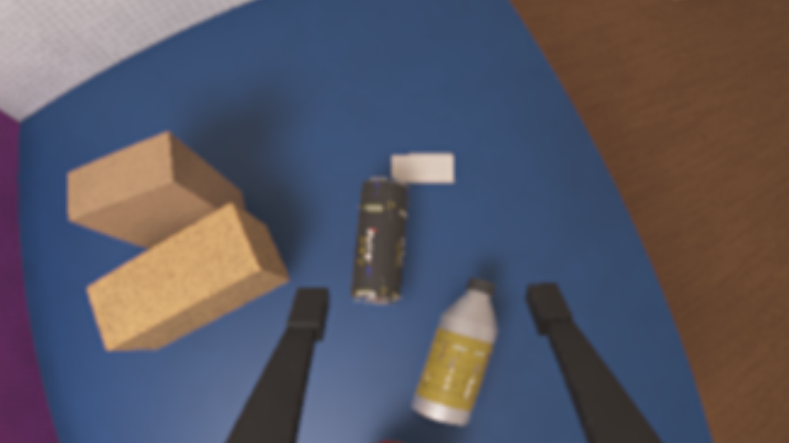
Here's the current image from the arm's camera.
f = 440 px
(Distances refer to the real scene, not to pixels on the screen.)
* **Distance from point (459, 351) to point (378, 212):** 16.4 cm
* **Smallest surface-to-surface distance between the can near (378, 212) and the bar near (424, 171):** 0.9 cm
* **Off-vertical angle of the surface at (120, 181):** 90°
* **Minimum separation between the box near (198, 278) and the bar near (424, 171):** 15.9 cm
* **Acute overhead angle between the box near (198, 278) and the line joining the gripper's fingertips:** 28°
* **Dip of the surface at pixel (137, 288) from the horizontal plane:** 0°
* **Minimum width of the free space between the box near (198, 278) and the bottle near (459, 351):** 17.5 cm
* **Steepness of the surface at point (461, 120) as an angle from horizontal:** 0°
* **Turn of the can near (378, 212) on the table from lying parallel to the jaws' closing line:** 85°
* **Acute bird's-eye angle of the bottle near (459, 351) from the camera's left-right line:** 71°
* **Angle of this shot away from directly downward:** 13°
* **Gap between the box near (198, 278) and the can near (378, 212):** 7.6 cm
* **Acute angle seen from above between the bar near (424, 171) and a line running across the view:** 0°
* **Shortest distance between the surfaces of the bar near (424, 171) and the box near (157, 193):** 18.3 cm
